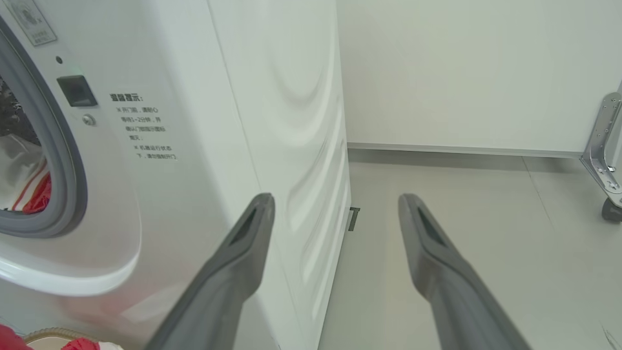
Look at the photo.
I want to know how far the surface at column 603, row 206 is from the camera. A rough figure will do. About 0.67 m
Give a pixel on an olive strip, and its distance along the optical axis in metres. Not found
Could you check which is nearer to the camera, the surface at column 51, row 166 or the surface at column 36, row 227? The surface at column 51, row 166
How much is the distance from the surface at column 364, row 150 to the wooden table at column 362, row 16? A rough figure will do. Not visible
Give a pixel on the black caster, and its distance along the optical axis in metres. column 614, row 210, 0.63 m
